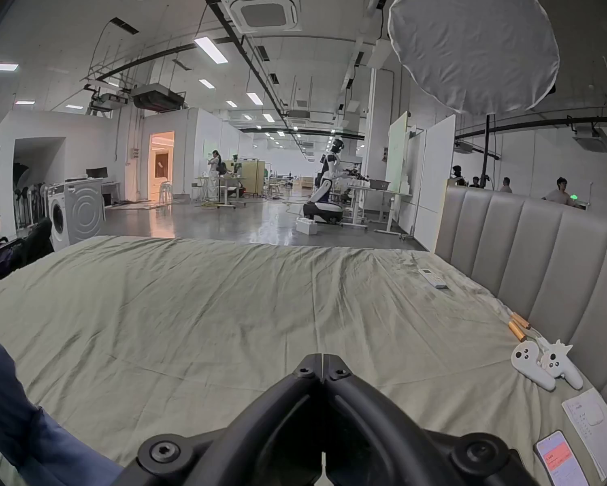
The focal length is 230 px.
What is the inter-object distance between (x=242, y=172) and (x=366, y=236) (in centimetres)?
501.1

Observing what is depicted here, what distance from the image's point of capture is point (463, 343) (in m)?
0.382

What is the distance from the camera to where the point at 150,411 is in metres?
0.217

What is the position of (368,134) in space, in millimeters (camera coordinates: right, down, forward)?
(1620, -2842, 5400)

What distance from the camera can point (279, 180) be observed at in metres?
7.028

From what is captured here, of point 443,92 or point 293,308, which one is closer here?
point 293,308

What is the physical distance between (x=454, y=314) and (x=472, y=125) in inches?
374.46

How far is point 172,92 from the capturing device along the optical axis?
5331 mm

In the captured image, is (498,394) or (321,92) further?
(321,92)

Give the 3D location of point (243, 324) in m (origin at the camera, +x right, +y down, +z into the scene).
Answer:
(-0.127, 0.167, 0.448)

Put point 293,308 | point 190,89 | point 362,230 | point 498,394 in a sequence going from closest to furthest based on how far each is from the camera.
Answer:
point 498,394
point 293,308
point 362,230
point 190,89

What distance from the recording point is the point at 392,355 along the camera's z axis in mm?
369

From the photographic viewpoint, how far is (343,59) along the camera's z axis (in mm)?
5254

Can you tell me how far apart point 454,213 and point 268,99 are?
794.1cm

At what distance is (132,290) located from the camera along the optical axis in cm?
51.7

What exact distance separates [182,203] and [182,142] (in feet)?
6.533

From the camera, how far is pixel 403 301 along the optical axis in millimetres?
569

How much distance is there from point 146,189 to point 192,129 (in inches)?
93.22

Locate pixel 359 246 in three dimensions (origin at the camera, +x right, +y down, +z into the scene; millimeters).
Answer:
(713, 43, 2857)

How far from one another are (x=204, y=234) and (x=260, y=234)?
0.831 meters

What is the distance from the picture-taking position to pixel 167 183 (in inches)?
229.00

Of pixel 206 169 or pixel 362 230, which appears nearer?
pixel 362 230

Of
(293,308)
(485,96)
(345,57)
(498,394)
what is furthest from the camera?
(345,57)
